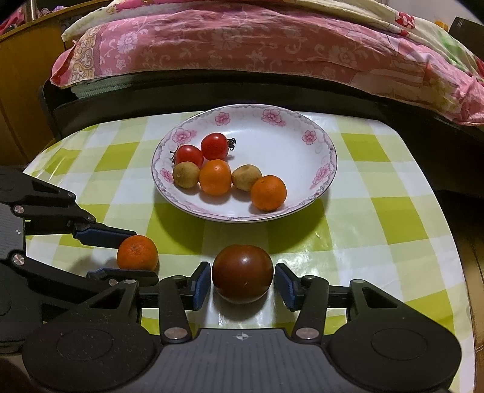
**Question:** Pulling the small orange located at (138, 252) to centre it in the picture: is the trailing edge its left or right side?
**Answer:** Left

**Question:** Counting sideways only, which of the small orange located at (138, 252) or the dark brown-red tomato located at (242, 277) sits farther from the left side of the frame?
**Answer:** The dark brown-red tomato

